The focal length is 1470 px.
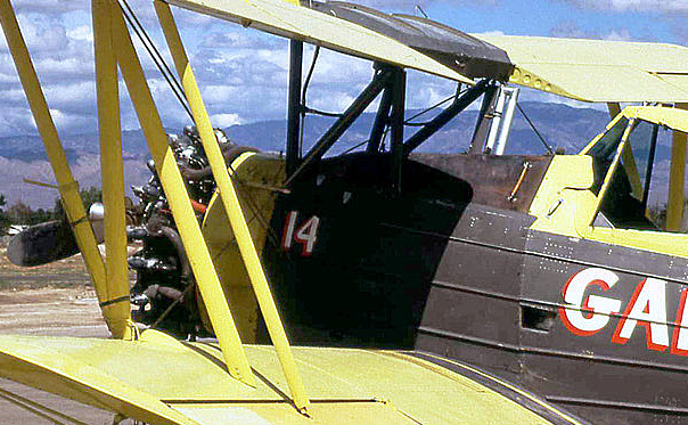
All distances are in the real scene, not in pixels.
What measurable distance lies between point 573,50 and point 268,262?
3.39 meters

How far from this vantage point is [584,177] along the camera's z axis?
8.91 m

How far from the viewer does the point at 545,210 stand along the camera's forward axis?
29.0 feet

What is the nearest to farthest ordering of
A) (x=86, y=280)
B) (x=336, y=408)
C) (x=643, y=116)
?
(x=336, y=408) → (x=643, y=116) → (x=86, y=280)

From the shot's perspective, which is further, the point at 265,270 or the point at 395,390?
the point at 265,270

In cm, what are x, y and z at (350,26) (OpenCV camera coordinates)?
(4, -111, 892)

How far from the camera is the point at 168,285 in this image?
9842mm

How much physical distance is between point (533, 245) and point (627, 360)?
889 mm

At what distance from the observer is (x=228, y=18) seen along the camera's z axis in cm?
786

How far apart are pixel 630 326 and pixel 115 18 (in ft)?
11.0

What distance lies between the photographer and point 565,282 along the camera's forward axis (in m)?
8.65

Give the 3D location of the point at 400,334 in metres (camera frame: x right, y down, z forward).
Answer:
(0.35, 0.76, 9.18)

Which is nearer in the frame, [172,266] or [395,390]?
[395,390]

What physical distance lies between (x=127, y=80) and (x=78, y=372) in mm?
1611

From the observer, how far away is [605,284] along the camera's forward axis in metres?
8.56

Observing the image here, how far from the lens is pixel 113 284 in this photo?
8.43 meters

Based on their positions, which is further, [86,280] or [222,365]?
[86,280]

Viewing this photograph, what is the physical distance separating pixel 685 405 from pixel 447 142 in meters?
2.72

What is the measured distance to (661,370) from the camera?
839 cm

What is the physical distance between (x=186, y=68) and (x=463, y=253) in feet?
7.56

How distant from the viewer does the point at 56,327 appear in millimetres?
30136

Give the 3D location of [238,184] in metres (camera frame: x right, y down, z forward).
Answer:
(-0.68, -0.19, 9.86)

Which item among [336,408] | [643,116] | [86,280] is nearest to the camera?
[336,408]
